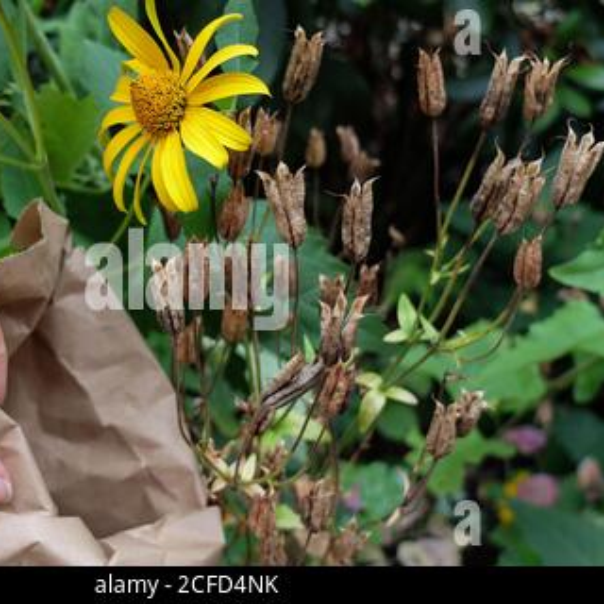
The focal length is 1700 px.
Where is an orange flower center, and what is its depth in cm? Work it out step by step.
Location: (159, 102)
Edges: (151, 72), (165, 134)
Size in pixels = sqrt((165 - 151)**2 + (134 - 72)**2) = 64 px
Physical size ~ 1.9 cm
Distance = focal length * physical size / size in pixels = 1700 * 1.9 / 64 = 50.5 cm
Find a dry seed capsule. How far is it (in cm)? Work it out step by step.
Location: (287, 202)
Edges: (280, 163), (297, 246)
Size in pixels = sqrt((297 - 280)**2 + (246 - 163)**2) = 85 px
Physical size ~ 2.5 cm
Distance = focal length * physical size / size in pixels = 1700 * 2.5 / 85 = 50.0 cm
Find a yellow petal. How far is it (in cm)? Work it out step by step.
Location: (178, 174)
Edges: (168, 134), (187, 210)
Size in pixels = sqrt((187 - 168)**2 + (210 - 134)**2) = 78 px
Physical size ~ 2.3 cm
Distance = focal length * physical size / size in pixels = 1700 * 2.3 / 78 = 50.1 cm
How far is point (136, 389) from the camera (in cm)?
56.5
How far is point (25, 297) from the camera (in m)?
0.550
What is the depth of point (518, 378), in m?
0.772
